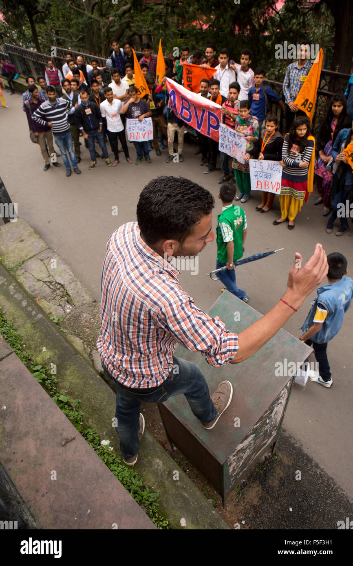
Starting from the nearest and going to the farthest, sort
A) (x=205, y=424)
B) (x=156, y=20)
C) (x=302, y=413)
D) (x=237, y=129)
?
(x=205, y=424) → (x=302, y=413) → (x=237, y=129) → (x=156, y=20)

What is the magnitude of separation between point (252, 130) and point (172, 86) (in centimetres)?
256

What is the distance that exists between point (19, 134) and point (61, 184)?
12.2ft

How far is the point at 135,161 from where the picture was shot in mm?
8742

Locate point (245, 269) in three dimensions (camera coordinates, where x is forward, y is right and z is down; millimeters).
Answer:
(5508, 1058, -202)

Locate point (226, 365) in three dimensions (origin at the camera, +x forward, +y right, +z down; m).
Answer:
(2.99, 0.41, 0.68)

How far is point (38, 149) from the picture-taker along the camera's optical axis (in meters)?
9.66

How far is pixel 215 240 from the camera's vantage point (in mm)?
6336

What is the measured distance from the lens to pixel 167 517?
2645mm

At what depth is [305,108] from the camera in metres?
6.50

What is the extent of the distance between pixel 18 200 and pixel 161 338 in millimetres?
6876

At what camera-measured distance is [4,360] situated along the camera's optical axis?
11.2 feet

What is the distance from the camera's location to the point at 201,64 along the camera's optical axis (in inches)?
316

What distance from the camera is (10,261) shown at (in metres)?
5.64

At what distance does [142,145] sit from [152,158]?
417mm

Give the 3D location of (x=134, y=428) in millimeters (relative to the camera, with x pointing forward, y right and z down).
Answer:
(2768, -323, 1115)

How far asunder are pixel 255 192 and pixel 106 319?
19.0 feet

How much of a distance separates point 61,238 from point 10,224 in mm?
885

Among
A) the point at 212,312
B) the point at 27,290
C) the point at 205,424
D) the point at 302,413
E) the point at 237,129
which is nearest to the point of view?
the point at 205,424

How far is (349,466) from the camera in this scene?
3.34 m

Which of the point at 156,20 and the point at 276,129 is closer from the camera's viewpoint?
the point at 276,129

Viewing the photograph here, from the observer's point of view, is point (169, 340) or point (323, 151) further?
point (323, 151)

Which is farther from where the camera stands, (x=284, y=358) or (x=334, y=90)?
(x=334, y=90)
